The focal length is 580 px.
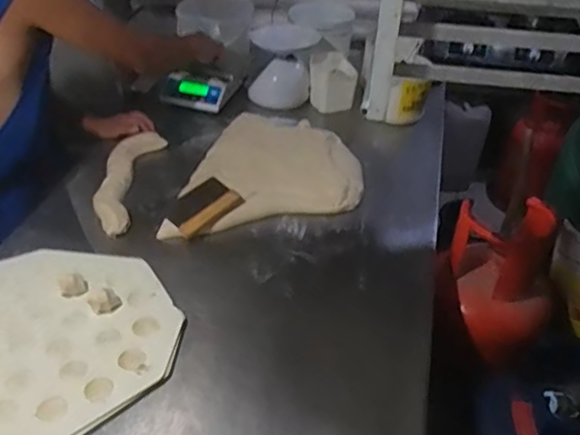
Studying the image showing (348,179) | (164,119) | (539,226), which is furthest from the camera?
(164,119)

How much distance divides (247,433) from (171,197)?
59.3cm

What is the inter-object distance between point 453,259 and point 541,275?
18.7cm

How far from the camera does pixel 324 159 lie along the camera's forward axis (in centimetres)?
136.7

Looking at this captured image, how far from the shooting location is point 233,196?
1.237m

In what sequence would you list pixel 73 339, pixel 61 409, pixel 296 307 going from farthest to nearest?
pixel 296 307, pixel 73 339, pixel 61 409

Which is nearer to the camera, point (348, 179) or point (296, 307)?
point (296, 307)

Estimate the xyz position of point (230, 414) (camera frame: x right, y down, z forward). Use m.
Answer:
(-0.090, 0.298, 0.852)

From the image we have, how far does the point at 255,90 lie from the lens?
1.696m

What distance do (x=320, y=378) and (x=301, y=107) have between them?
969mm

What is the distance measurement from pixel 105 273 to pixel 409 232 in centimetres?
61.6

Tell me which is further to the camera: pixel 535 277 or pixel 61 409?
pixel 535 277

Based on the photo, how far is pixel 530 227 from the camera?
118.6 cm

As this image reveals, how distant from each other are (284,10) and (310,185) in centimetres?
76.5

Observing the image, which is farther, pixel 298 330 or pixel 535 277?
pixel 535 277

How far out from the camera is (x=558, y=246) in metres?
1.216

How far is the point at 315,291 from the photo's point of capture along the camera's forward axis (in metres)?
1.083

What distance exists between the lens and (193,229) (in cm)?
119.7

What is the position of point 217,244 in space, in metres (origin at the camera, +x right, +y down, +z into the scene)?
(-0.146, 0.056, 1.175)

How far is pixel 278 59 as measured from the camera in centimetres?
168.0

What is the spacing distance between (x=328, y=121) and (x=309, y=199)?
1.541ft

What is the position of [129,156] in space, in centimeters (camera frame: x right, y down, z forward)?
(-37.8, -14.0, 138.6)

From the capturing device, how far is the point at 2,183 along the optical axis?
138.2 cm
